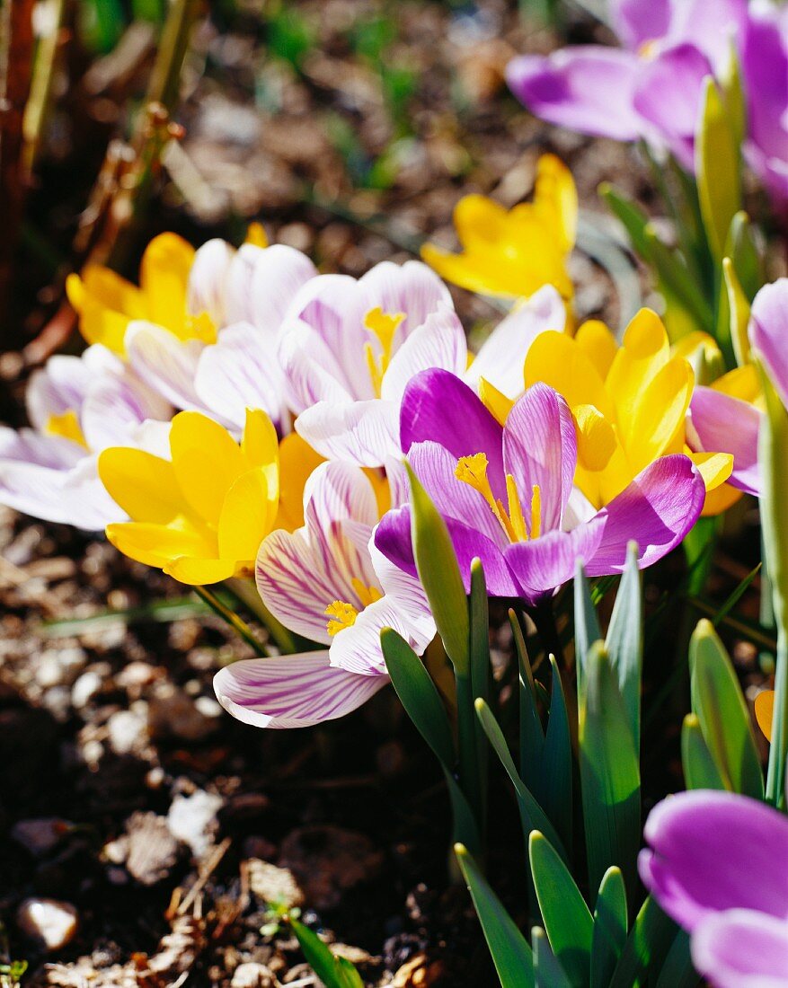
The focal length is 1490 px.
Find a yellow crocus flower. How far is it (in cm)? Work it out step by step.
Pixel: (623, 402)
Opposite edges: (563, 333), (704, 509)
Apparent size = sqrt((704 - 563)^2 + (509 - 333)^2) = 226 px
Real size ≈ 4.3 cm
Distance from the camera = focal length * real size / apparent size = 1490 * 4.3 / 226 = 28.3 cm
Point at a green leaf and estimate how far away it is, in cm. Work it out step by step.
Pixel: (607, 772)
Opposite edges: (599, 642), (633, 886)
Apparent size = sqrt((633 - 599)^2 + (886 - 642)^2) = 246 px
Real size ≈ 4.2 cm
Distance from the camera = focal length * real size / apparent size = 1490 * 4.2 / 246 = 25.4 cm
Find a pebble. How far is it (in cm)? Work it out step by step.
Pixel: (48, 921)
Opposite edges: (17, 911), (75, 931)
Apparent size = sqrt((75 - 17)^2 + (931 - 911)^2) = 61 px
Real size ≈ 1.3 cm
Distance from the camera = focal length * real size / apparent size = 1490 * 1.3 / 61 = 31.8 cm
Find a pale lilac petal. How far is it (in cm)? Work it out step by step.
Pixel: (293, 690)
Opposite edges: (216, 692), (384, 685)
Apparent size = sqrt((384 - 216)^2 + (692 - 685)^2) = 168 px
Real size ≈ 3.1 cm
Distance from the camera = focal length * real size / apparent size = 1490 * 3.1 / 168 = 27.5 cm
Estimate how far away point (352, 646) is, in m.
0.268
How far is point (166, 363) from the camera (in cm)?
30.7
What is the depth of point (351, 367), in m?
0.303
